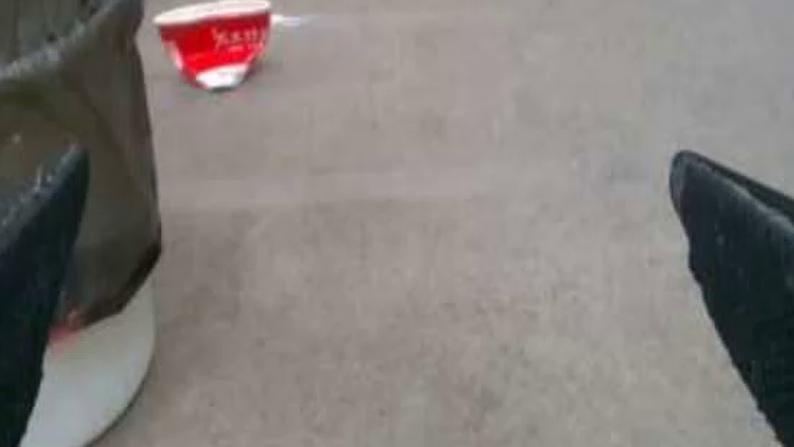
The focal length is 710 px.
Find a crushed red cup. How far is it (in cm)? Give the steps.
Location: (215, 39)
Edges: (169, 54), (268, 36)
Apparent size = √((268 - 169)² + (54 - 36)²) = 101 px
Actual size ≈ 13.5 cm
Distance = focal length · actual size / apparent size = 710 · 13.5 / 101 = 94.9 cm
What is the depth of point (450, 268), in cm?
64.5
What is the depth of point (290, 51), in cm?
103.1
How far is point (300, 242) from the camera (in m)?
0.693
